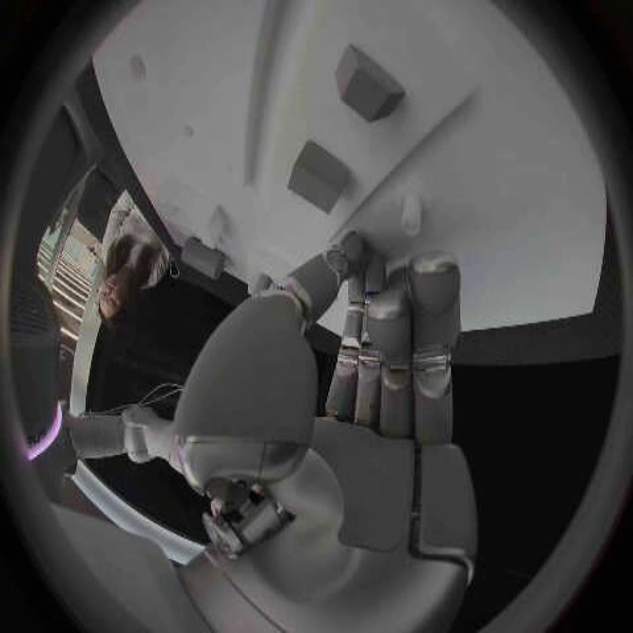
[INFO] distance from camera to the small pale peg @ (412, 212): 70 mm
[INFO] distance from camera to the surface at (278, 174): 83 mm
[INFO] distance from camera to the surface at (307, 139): 62 mm
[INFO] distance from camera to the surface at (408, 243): 99 mm
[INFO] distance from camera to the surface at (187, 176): 101 mm
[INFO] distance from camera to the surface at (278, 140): 65 mm
